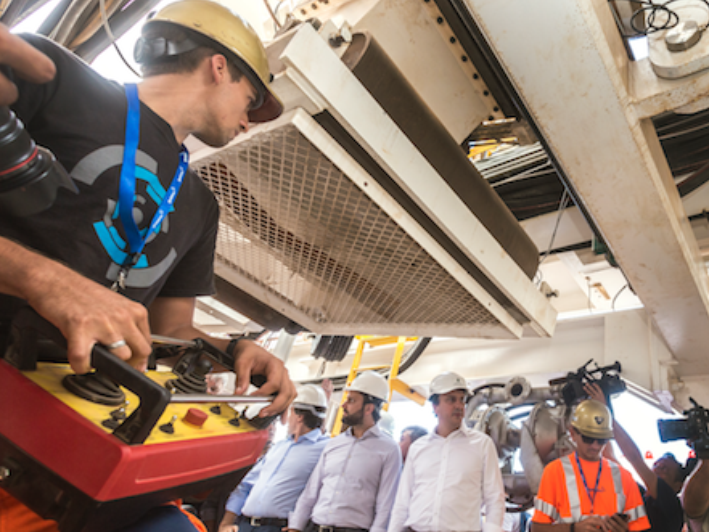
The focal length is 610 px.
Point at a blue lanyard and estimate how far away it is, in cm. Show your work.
Position in the image: (131, 188)
Endpoints: (124, 288), (137, 87)
Apparent span = sqrt((137 - 124)^2 + (288 - 87)^2) = 201 px
True span ≈ 34.6 cm
Distance from the camera = focal length * true span / apparent span = 610 * 34.6 / 201 = 105.0 cm
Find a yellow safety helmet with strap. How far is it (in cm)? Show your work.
Position in the image: (221, 37)
Endpoints: (159, 10), (282, 103)
Apparent span = sqrt((282 - 159)^2 + (103 - 10)^2) = 154 px
True span ≈ 30.0 cm
Distance from the camera = focal length * true span / apparent span = 610 * 30.0 / 154 = 118.8 cm
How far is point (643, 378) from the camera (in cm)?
292.2
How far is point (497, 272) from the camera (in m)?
1.680
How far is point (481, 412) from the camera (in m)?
3.439
